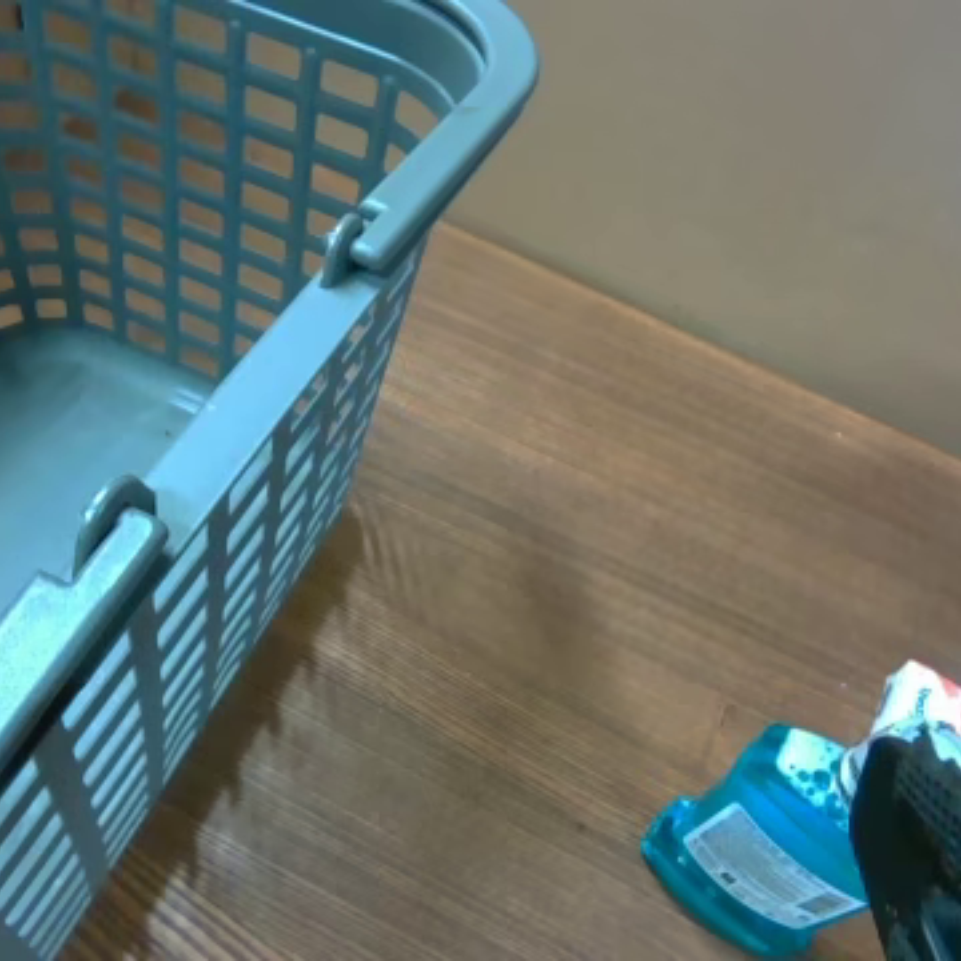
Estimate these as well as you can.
In this camera frame, the fingers aim at the blue bottle once they move down.
The forward distance from the fingertips along the approach axis to the blue bottle is 6.9 inches.
The left/right gap between the gripper fingers and the blue bottle measures 5.1 inches to the right.
